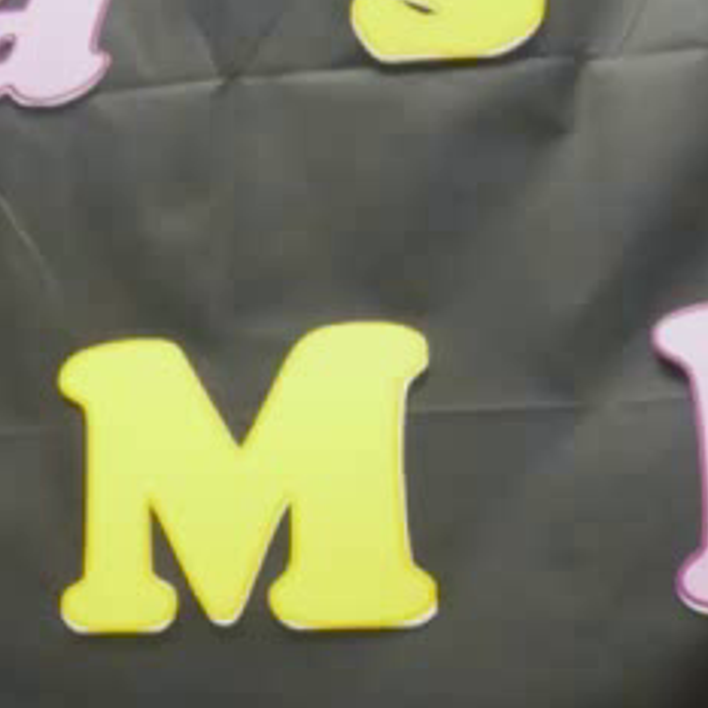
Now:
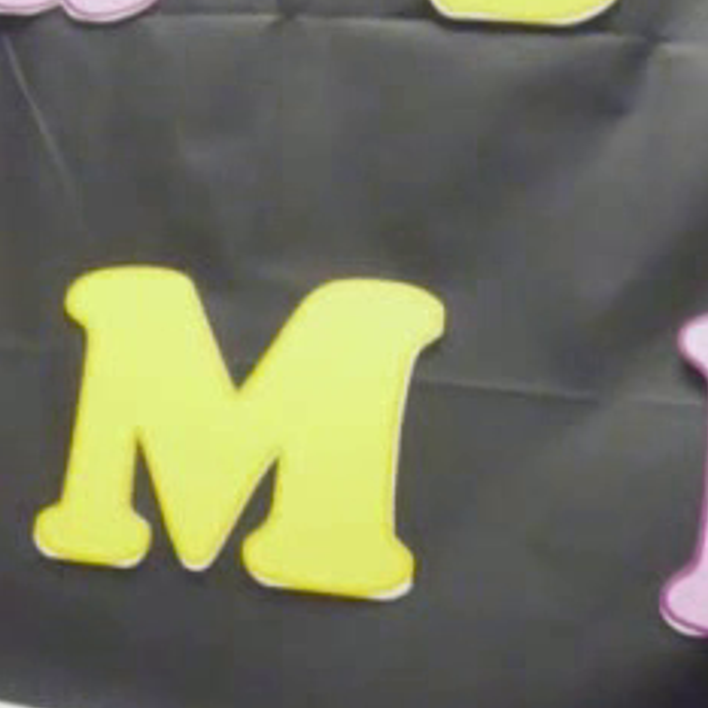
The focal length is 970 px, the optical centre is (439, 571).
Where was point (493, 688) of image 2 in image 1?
[535, 695]
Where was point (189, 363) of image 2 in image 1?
[189, 425]
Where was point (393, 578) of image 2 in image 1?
[418, 604]
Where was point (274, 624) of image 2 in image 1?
[312, 665]
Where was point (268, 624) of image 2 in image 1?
[306, 665]
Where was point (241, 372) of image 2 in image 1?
[240, 427]
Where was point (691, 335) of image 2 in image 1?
[663, 332]
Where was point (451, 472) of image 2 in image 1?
[457, 495]
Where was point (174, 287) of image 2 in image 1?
[163, 354]
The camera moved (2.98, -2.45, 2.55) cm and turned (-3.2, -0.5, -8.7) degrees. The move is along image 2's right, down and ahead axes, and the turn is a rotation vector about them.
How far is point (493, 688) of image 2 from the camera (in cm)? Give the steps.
In image 1: (535, 695)
Lens distortion: too large to triangulate
Estimated depth ≈ 82.7 cm
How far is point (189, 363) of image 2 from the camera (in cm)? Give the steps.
In image 1: (189, 425)
Lens distortion: too large to triangulate
Estimated depth ≈ 82.8 cm
